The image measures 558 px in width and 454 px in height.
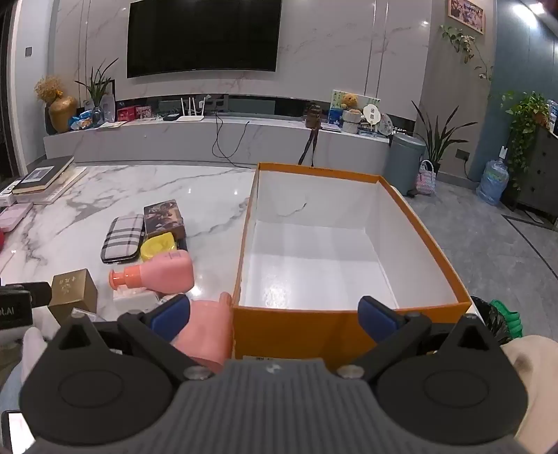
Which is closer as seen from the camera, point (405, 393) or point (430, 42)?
point (405, 393)

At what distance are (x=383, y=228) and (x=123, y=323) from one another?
388 mm

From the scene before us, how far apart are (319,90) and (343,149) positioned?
0.493m

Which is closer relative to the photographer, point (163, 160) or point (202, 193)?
point (202, 193)

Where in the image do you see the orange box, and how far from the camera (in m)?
[300, 327], 0.178 m

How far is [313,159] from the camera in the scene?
5.822ft

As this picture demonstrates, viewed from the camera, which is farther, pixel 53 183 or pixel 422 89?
pixel 422 89

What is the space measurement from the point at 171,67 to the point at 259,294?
1.972 metres

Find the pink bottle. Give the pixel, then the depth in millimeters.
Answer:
(160, 274), 265 millimeters

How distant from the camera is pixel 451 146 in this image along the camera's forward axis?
6.111ft

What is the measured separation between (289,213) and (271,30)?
5.487ft

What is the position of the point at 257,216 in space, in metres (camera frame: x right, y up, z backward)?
(-0.031, 0.033, -0.469)

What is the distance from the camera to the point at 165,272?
0.875 ft

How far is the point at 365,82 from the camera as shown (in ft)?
5.378

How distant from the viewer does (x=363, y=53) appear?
1507 mm

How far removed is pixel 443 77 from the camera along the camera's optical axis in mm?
1504

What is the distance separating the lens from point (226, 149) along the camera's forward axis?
5.780 feet

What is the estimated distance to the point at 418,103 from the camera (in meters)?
1.675

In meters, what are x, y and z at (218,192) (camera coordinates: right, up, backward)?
(-0.123, 0.094, -0.564)
